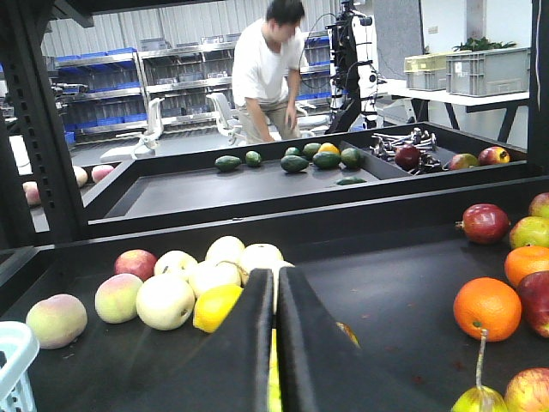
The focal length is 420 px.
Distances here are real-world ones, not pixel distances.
**Calculate the distance from pixel [196, 251] to pixel [118, 172].**
roughly 26.8 inches

**what depth is pixel [542, 128] at**
roughly 36.4 inches

**Identify the one closer to the camera: pixel [118, 172] or pixel [105, 249].**
pixel [105, 249]

**What is the depth value of pixel [196, 251]?**
roughly 34.0 inches

**From the camera, how far is pixel [326, 145]?**
roughly 58.5 inches

